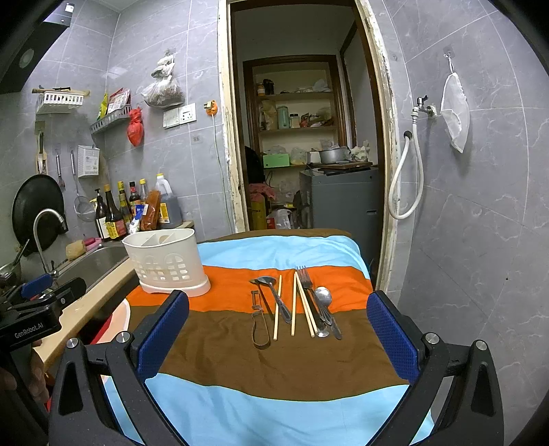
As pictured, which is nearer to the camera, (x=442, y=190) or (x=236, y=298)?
(x=236, y=298)

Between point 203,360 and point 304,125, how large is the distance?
216.0cm

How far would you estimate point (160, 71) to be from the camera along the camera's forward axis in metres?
0.628

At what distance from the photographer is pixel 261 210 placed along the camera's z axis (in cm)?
184.6

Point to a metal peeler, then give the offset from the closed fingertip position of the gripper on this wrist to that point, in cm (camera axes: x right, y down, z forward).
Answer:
(259, 326), offset (-2.8, 11.5, 18.4)

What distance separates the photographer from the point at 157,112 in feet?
2.560

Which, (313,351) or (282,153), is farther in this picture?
(282,153)

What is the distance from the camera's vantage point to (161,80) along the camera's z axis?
66.1 cm

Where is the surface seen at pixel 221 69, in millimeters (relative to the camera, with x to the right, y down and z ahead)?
(-244, -720, 713)

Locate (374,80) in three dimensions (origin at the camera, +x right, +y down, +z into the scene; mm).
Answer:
(474, -727, 743)

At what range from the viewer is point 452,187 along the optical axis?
1.797ft

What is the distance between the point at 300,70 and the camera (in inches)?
69.53

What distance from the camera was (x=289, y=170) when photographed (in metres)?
2.064

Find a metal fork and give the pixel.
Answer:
(306, 284)

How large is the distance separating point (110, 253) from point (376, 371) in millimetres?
1041

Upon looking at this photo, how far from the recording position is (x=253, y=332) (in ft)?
0.974

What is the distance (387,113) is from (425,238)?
587mm

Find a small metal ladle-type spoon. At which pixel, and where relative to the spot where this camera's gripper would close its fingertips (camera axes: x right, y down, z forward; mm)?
(267,281), offset (-19, 67, 304)

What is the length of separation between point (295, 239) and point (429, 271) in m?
0.652

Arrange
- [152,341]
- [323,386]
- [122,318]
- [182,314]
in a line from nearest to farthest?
[152,341] → [182,314] → [323,386] → [122,318]
